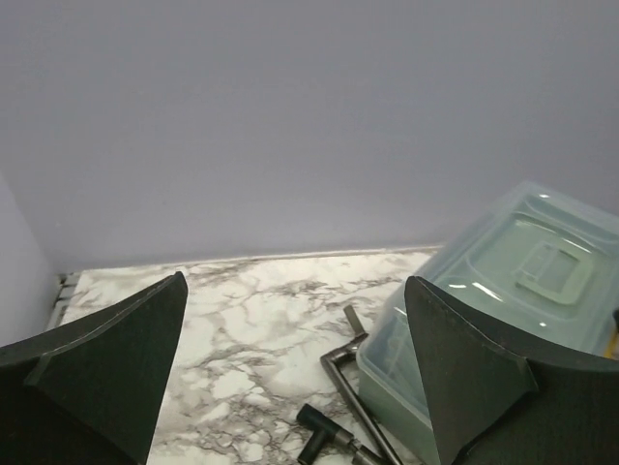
The spot at pixel (381, 348) and the spot at pixel (319, 112) differ in depth, and the closer of them is the spot at pixel (381, 348).
Of the spot at pixel (118, 191) and the spot at pixel (103, 72), the one nearer the lens is the spot at pixel (103, 72).
From the lens, the spot at pixel (436, 55) is about 22.2 inches away.
From where the picture was taken, the spot at pixel (26, 80) is about 19.3 inches away.
